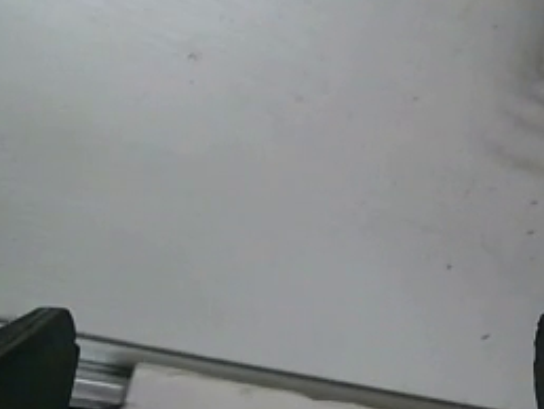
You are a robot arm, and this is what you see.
How far is the spot at pixel (230, 161) from where the picture was taken?
(1) 18.3 centimeters
(2) 8.7 centimeters
(3) 4.1 centimeters
(4) 38.6 centimeters
4
When you look at this picture and think about how far things are from the camera, which would you say is nearer, the spot at pixel (39, 133) or the spot at pixel (435, 83)?
(1) the spot at pixel (39, 133)
(2) the spot at pixel (435, 83)
1
Depth estimate for the spot at pixel (222, 203), please.
(1) 19.5 centimeters
(2) 39.0 centimeters
2
Tell me how far into the scene the spot at pixel (62, 399) sits, measured from the camera.
(1) 9.5 centimeters
(2) 35.8 centimeters
(3) 14.8 centimeters
(4) 23.0 centimeters
3
Guess how far the spot at pixel (102, 140) is from the lens.
(1) 8.3 centimeters
(2) 36.2 centimeters
(3) 75.6 centimeters
(4) 17.3 centimeters
2
Determine the distance from the spot at pixel (39, 133) to the spot at pixel (435, 83).
(1) 19.3 centimeters
(2) 32.7 centimeters
1
Distance from the spot at pixel (60, 211) to the spot at pixel (62, 399)?
(1) 112.5 centimeters
(2) 22.4 centimeters
(3) 38.3 centimeters
(4) 65.7 centimeters
2
